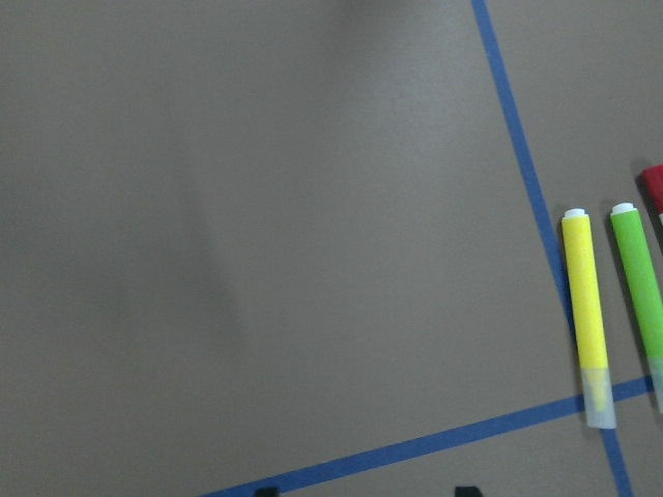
> Is point [532, 457] more than 66 centimetres from where the picture was taken?
No.
> Find the depth of point [164, 368]. I need it in cm. Digits only.
27.5
> How far is point [66, 76] from me, looking through this camera? I need it in cm. Digits only.
29.2
> Let me know the depth of point [421, 192]. I need it in cm. Digits only.
30.6
